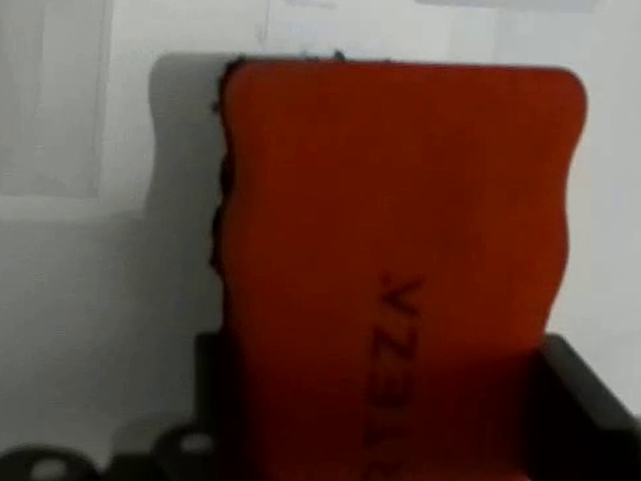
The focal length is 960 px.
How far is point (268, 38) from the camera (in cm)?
16.6
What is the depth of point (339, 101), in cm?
14.3
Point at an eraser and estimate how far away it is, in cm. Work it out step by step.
Pixel: (402, 192)
Edges: (223, 325), (541, 339)
Apparent size = √((541 − 223)² + (339 − 325)²) = 318 px
Actual size ≈ 5.1 cm
Distance = focal length × actual size ÷ apparent size = 960 × 5.1 ÷ 318 = 15.4 cm
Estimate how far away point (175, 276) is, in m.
0.169
